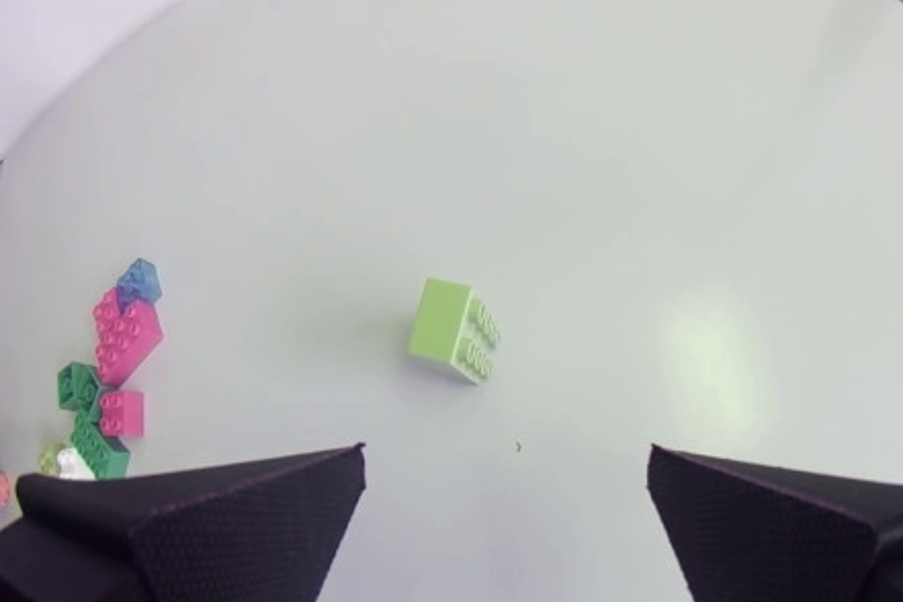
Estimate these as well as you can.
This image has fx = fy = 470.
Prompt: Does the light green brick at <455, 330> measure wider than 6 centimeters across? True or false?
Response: false

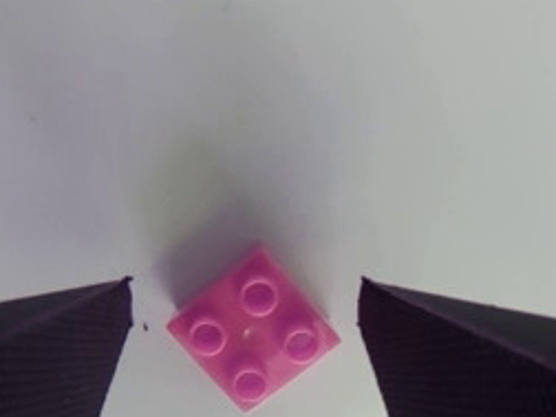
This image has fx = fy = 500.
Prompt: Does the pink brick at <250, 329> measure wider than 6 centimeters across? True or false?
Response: false

